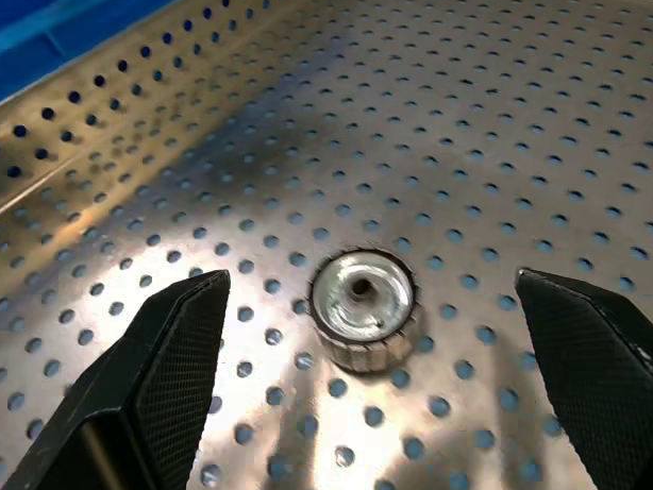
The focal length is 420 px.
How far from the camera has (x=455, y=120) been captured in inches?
8.20

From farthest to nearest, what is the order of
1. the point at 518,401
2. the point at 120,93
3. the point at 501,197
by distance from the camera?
1. the point at 120,93
2. the point at 501,197
3. the point at 518,401

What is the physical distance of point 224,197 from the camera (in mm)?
199

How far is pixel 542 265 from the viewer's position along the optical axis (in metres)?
0.16

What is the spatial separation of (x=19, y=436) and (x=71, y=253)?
78mm

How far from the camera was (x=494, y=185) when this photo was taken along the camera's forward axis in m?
0.18

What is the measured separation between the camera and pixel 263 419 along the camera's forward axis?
137mm

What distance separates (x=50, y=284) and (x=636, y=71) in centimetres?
30.7

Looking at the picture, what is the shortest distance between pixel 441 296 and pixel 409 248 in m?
0.02

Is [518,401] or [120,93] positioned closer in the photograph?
[518,401]

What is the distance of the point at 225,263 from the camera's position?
0.580 feet

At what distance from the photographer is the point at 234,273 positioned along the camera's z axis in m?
0.17

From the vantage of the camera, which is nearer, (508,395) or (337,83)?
(508,395)

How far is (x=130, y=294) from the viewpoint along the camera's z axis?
0.568 ft

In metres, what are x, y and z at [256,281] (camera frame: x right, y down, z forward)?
(-0.028, 0.015, 0.169)

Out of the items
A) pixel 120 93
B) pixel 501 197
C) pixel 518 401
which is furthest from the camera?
pixel 120 93

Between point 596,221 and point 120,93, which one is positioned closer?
point 596,221

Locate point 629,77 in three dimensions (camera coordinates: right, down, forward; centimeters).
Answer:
(15.9, -8.8, 21.6)

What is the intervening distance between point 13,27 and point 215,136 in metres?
0.10

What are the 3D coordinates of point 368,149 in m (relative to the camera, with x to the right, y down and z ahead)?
(0.021, -0.047, 0.204)

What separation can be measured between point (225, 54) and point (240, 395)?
218 mm

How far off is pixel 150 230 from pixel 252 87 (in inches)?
4.32

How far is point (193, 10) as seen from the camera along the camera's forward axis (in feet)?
0.82
